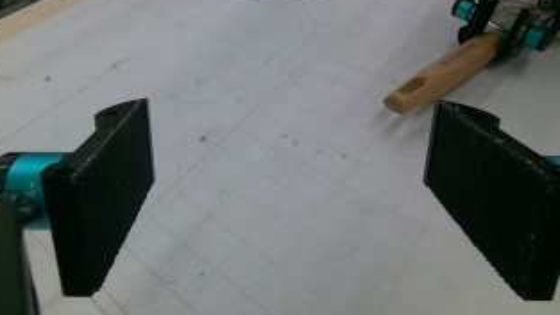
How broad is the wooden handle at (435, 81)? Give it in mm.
20 mm.

